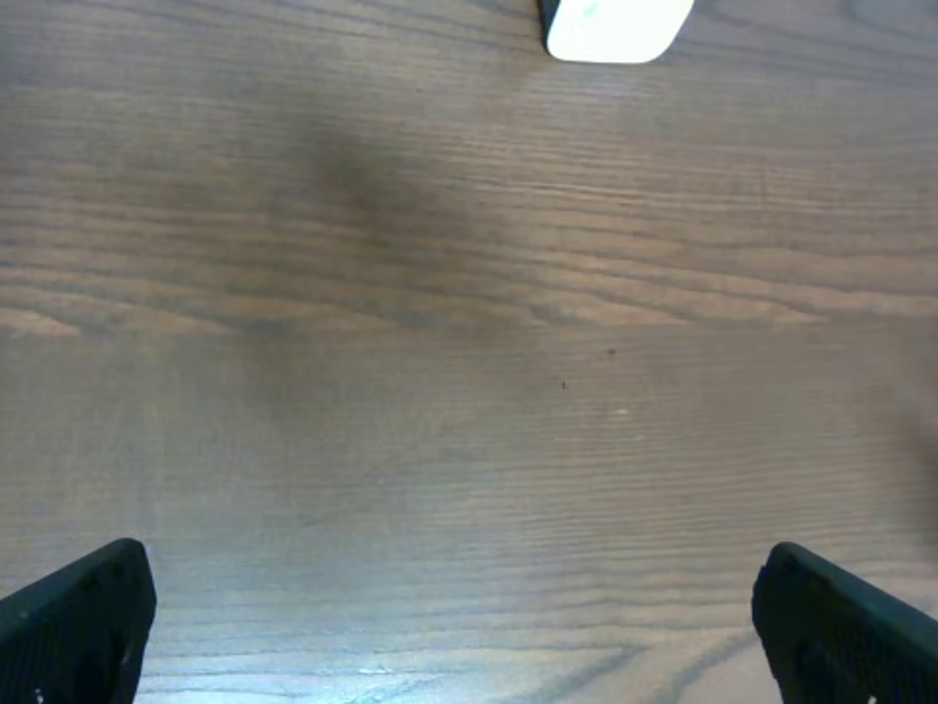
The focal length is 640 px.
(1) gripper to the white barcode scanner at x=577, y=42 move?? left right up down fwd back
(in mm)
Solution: The white barcode scanner at x=577, y=42 is 82 mm to the right, 73 mm up and 389 mm forward.
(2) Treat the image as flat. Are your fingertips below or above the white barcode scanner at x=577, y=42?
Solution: In the image, the fingertips are below the white barcode scanner at x=577, y=42.
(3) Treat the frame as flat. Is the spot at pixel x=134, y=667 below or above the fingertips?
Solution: In the frame, the spot at pixel x=134, y=667 is below the fingertips.
